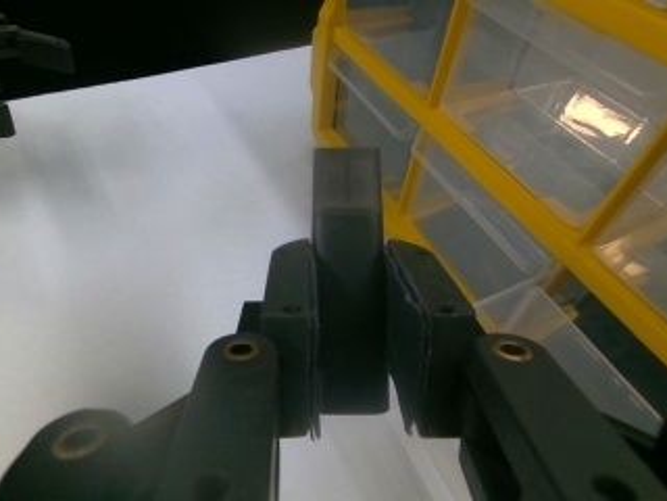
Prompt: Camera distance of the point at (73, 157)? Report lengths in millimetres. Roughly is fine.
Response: 401

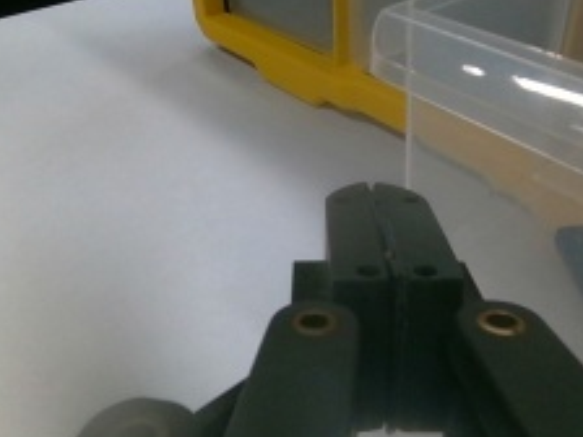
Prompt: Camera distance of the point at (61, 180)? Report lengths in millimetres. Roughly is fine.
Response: 268

